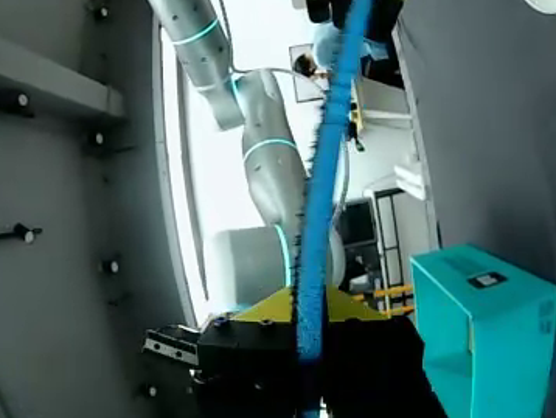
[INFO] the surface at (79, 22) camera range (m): 2.53
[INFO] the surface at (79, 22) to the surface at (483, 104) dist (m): 3.61
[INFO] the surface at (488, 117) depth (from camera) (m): 0.46
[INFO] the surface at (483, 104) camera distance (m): 0.46
